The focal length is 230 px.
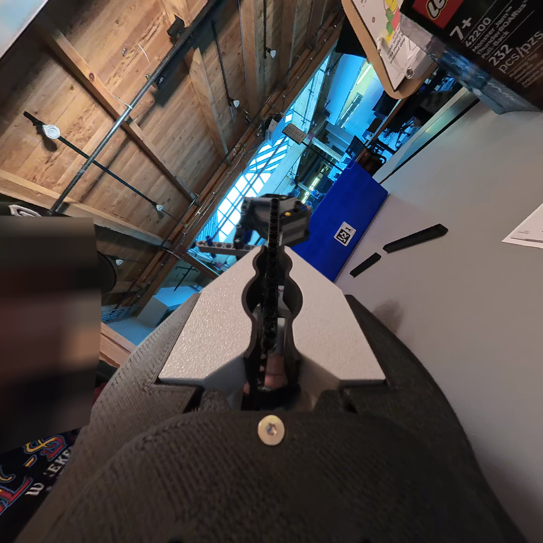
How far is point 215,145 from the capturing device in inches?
194.84

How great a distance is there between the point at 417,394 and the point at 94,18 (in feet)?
11.477

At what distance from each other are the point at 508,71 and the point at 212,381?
0.949 ft

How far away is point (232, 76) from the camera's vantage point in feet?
13.521

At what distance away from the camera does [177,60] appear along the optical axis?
8.290 feet

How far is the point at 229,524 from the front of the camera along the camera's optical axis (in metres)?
0.038

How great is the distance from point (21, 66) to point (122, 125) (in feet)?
3.264

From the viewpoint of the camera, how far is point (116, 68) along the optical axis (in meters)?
2.465

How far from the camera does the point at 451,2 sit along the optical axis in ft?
0.530

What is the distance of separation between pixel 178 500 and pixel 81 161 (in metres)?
3.789

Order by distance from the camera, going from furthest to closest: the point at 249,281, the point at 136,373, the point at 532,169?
the point at 532,169 → the point at 249,281 → the point at 136,373

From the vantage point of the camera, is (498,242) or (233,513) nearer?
(233,513)

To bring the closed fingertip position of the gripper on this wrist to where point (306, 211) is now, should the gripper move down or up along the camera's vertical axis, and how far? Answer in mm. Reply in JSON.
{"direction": "up", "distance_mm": 39}

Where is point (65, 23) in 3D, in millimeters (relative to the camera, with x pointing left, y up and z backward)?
(1755, 2111, -1938)

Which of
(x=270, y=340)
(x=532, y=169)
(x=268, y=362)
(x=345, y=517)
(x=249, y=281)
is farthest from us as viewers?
(x=268, y=362)

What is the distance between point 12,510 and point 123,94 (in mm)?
3706

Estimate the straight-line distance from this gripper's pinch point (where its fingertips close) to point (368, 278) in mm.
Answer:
178

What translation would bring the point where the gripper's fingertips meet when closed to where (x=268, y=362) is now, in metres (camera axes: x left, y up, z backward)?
(0.003, -0.109, -0.084)

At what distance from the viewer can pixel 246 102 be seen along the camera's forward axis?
16.377 feet

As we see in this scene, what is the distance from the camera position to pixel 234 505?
0.131 feet

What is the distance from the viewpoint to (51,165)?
248.6 centimetres

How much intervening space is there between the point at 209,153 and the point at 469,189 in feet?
18.277

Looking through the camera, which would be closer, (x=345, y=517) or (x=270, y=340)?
(x=345, y=517)

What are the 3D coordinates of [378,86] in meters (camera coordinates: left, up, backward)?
(-2.227, 3.857, -4.740)

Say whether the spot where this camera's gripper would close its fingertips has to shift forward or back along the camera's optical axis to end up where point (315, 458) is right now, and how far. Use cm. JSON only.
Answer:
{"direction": "back", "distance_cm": 10.7}

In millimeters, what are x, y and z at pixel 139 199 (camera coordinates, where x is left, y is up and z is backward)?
(2310, 1263, -3997)

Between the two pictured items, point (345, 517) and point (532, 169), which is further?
point (532, 169)
